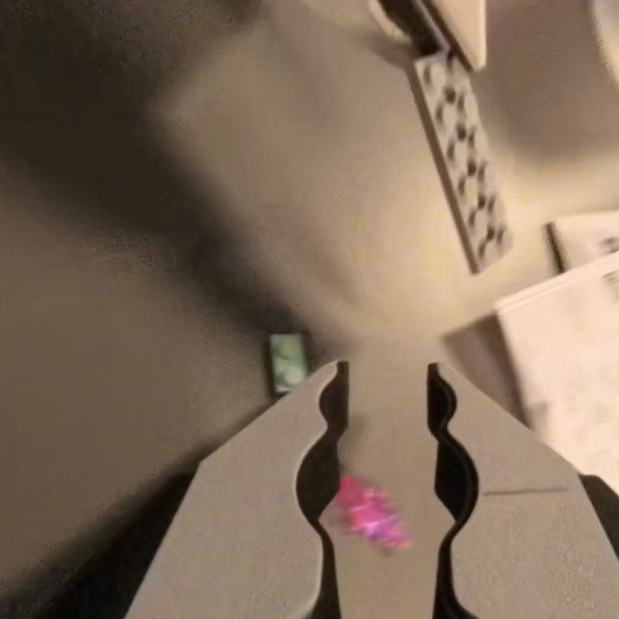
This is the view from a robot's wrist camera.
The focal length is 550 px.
> What depth does the camera see the grey table seen at [92, 400] at (inches)?
5.6
> Compare pixel [502, 586] with pixel [118, 140]: which one is closer to the camera?
pixel [502, 586]
> Let me know the depth of the small green brick seen at [287, 364]. (Unit: inches)
6.2
> Is pixel [44, 154] more than 10 in from where the picture was taken?
No.
> distance from camera to pixel [139, 424] (inches)?
5.7
> Pixel [190, 189] is how far from the camera (inches)?
6.6
> How far off is the small green brick seen at [287, 364] from the grey table seen at [92, 400] (inches)?
2.0
